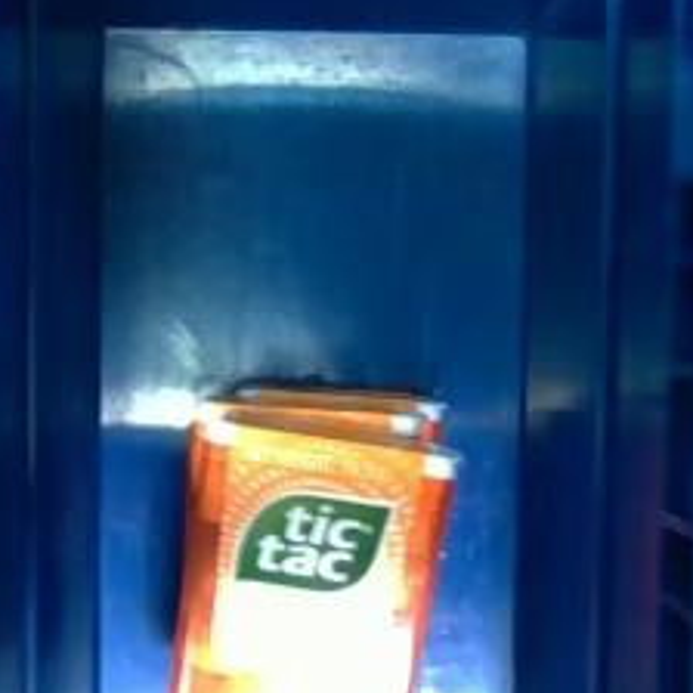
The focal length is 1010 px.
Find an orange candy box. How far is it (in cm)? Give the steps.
Position in the image: (304, 629)
Edges: (179, 599), (425, 627)
Apparent size = √((425 − 179)² + (627 − 599)²) = 248 px
Physical size ≈ 3.6 cm
Depth = focal length × physical size / apparent size = 1010 × 3.6 / 248 = 14.7 cm
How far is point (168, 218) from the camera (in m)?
0.187
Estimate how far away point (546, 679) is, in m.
0.171
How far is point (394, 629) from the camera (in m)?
0.144
